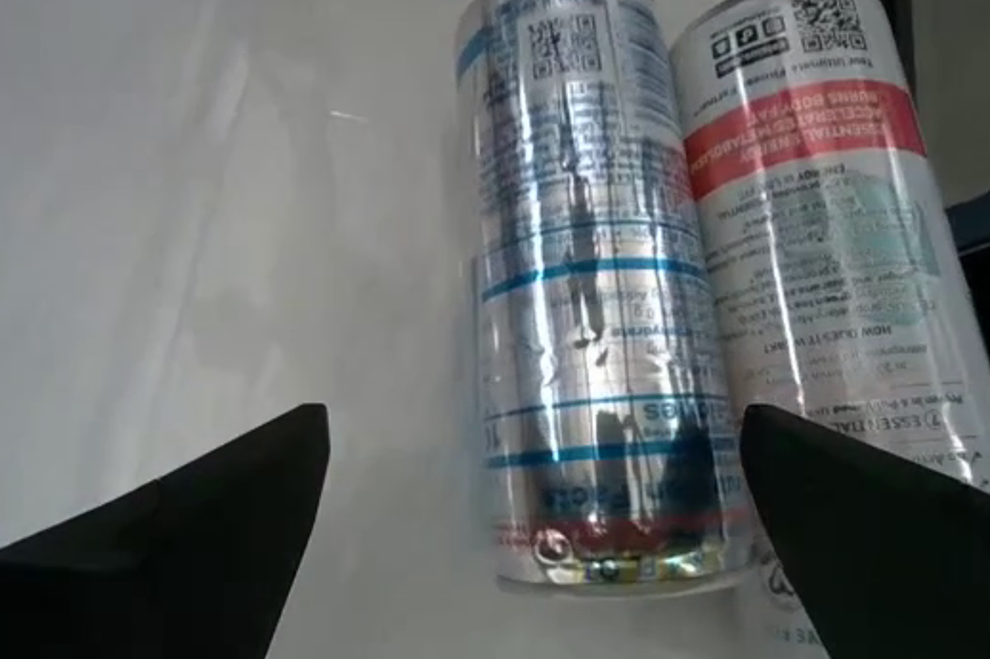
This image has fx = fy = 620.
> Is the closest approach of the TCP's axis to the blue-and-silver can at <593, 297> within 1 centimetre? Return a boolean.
false
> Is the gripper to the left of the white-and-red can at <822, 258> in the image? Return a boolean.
true
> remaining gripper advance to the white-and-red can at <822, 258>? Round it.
About 3 centimetres, forward only.
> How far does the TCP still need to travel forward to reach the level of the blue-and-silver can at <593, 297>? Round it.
The blue-and-silver can at <593, 297>: 2 centimetres.
